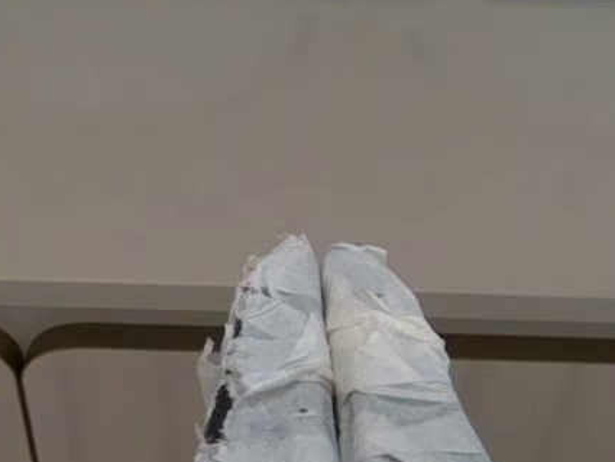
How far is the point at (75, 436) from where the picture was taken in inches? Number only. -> 16.9
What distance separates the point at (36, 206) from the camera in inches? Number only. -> 16.3
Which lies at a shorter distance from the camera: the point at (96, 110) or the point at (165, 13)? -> point at (96, 110)
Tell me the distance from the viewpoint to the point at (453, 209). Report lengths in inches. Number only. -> 17.1
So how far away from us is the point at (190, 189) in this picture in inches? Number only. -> 17.1
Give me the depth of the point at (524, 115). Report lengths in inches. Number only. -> 19.7
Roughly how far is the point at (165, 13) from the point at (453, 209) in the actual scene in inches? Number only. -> 8.9
